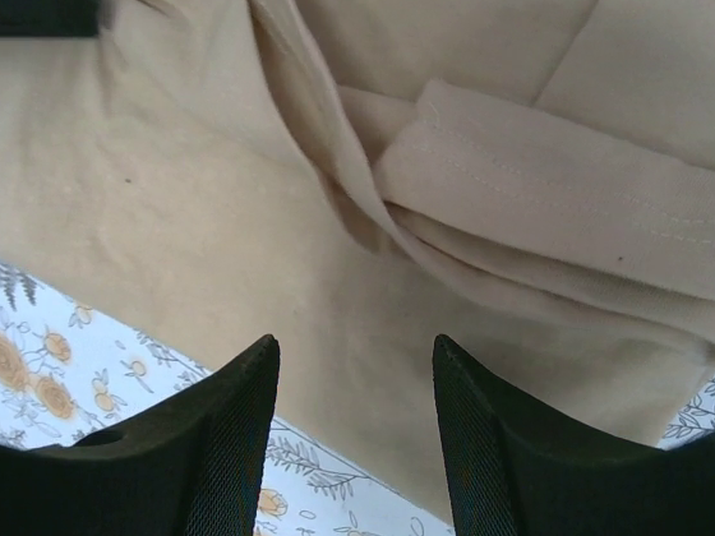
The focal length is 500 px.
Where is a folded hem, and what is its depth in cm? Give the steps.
Location: (563, 209)
Edges: (566, 262), (607, 136)
Apparent size = √((607 − 566)² + (262 − 136)²) = 133 px
Physical size ≈ 3.2 cm
Distance from the camera = focal length × physical size / apparent size = 500 × 3.2 / 133 = 12.0 cm
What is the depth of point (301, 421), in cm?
20.8
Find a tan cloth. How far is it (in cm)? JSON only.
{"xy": [207, 198], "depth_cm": 19.0}
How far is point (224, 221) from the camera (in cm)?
19.1
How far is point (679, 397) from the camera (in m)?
0.143
